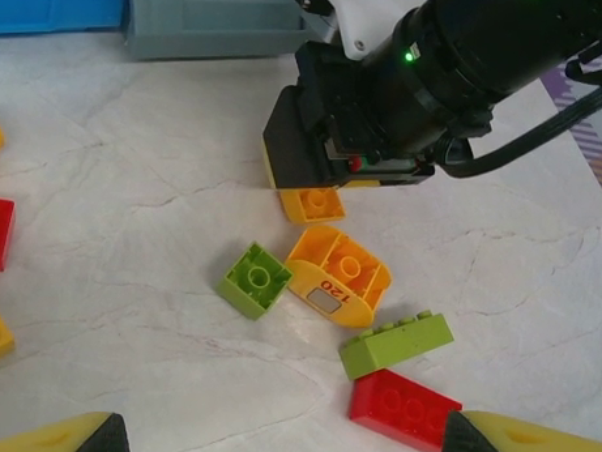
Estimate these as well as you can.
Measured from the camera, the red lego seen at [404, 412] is 0.294 m away.
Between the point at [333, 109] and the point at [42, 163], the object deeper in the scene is the point at [42, 163].
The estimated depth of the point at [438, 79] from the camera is 0.223 m.
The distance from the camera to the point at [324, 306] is 0.313 m.
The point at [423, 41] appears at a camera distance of 0.222 m.
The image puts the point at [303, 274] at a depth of 0.300 m.
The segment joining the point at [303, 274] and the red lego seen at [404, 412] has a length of 0.098 m.
